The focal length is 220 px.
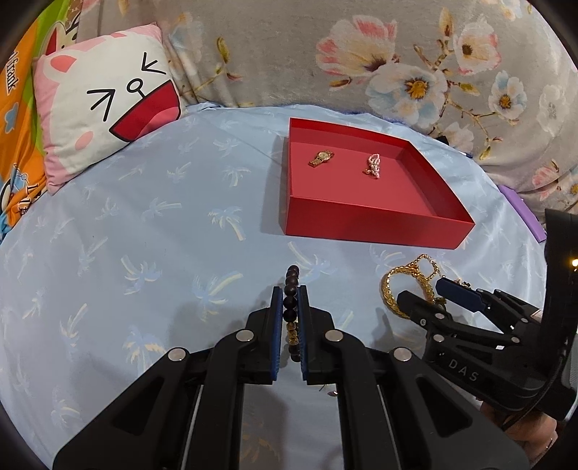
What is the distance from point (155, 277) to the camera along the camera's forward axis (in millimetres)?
171

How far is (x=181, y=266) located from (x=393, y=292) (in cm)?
20.0

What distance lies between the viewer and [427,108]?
0.436 meters

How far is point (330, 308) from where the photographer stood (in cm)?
17.6

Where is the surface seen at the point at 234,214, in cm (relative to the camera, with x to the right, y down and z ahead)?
(-6.0, -2.3, 24.0)

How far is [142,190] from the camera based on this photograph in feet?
0.821

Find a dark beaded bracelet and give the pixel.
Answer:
(291, 289)

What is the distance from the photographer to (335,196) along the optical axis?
0.930 ft

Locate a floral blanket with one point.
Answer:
(397, 65)

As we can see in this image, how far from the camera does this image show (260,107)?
19.15 inches

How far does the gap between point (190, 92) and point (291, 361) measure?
62.6 centimetres

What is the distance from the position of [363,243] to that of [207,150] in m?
0.280

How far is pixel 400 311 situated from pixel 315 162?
0.247 m

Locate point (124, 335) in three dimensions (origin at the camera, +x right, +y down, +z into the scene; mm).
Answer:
(-132, 81, 128)

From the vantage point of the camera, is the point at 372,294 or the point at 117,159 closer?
the point at 372,294

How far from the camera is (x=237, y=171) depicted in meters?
0.300

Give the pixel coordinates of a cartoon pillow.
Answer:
(101, 109)

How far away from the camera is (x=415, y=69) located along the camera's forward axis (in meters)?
0.353

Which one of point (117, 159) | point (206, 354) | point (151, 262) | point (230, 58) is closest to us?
point (206, 354)

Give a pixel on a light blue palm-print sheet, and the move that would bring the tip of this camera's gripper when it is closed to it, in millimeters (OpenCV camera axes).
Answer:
(145, 235), offset (-153, -34, 70)

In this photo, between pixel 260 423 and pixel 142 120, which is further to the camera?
pixel 142 120
